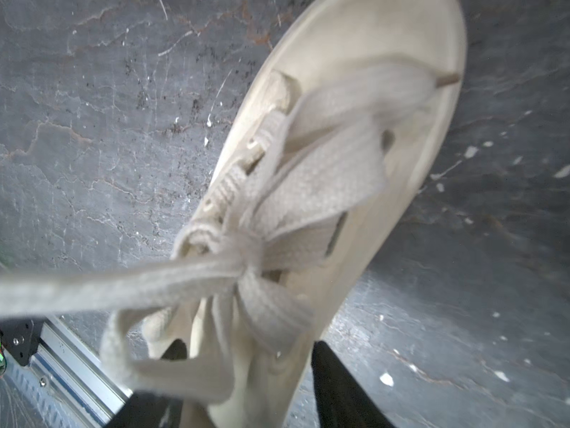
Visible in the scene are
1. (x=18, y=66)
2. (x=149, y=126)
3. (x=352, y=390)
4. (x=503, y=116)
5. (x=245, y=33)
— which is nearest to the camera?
(x=352, y=390)

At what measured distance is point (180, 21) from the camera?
0.543 ft

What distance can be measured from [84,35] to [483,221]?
0.316 m

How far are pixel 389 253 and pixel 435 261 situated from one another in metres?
0.023

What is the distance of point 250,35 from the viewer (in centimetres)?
15.6

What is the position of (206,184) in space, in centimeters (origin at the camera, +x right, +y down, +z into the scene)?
(-6.0, -2.0, 17.3)

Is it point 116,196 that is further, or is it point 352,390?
point 116,196

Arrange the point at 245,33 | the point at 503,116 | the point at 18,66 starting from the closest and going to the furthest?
the point at 503,116 → the point at 245,33 → the point at 18,66

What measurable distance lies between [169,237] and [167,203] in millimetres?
26

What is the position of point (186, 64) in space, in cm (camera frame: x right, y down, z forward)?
(-7.3, -10.2, 16.7)

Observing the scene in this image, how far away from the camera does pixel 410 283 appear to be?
0.151m

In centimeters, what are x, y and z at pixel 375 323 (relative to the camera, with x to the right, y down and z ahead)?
(5.5, 6.4, 15.8)

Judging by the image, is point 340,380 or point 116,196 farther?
point 116,196

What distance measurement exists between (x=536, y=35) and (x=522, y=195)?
6.9cm

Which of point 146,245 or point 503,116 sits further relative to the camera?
point 146,245

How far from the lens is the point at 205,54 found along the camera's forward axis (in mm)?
164

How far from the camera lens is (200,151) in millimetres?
172

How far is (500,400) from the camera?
0.486 feet

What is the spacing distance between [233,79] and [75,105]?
6.31 inches

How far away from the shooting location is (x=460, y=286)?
146mm

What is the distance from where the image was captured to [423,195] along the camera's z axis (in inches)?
5.72

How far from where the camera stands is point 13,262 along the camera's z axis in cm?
24.1

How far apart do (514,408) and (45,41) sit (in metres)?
0.431
